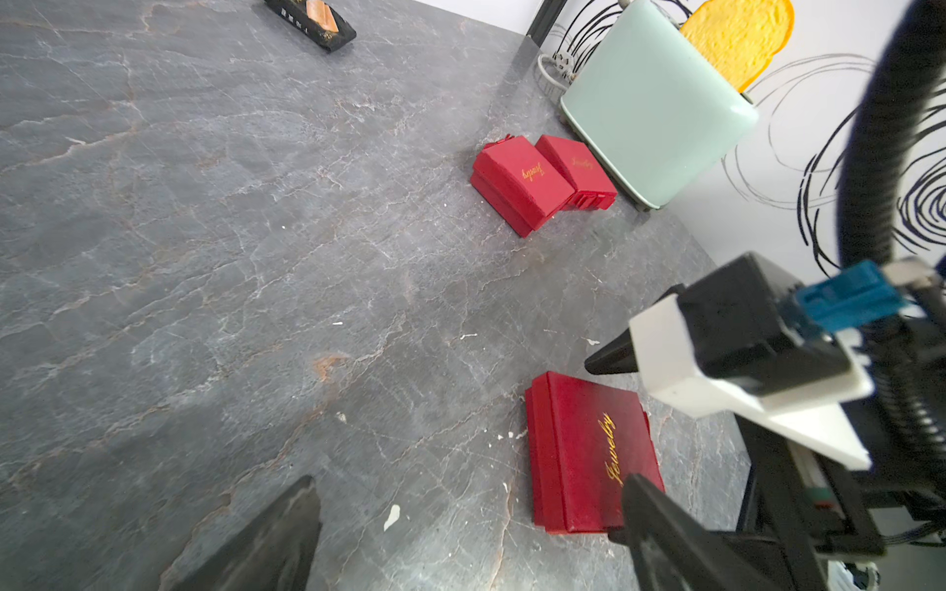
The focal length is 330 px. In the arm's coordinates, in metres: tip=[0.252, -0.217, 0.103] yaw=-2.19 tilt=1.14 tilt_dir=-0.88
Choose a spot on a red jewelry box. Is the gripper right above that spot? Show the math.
Red jewelry box: at (589, 427)
Where the gripper would land: (374, 510)
Gap right in the picture ≈ 0.122 m
Gap up in the picture ≈ 0.043 m
Picture right, in the arm's axes = (cos(yaw), sin(yaw)) = (cos(-2.19), sin(-2.19)) = (-0.580, -0.814)
Picture up, in the arm's axes = (-sin(yaw), cos(yaw)) = (0.814, -0.580)
Move = gap right × picture right + gap up × picture up = 0.122 × (-0.580, -0.814) + 0.043 × (0.814, -0.580) = (-0.036, -0.124) m
New position = tip + move = (0.252, -0.217) + (-0.036, -0.124) = (0.216, -0.341) m
Distance to move = √((-0.036)² + (-0.124)²) = 0.129 m
Lined up (within 0.02 m)? 0.129 ≥ 0.02, so no
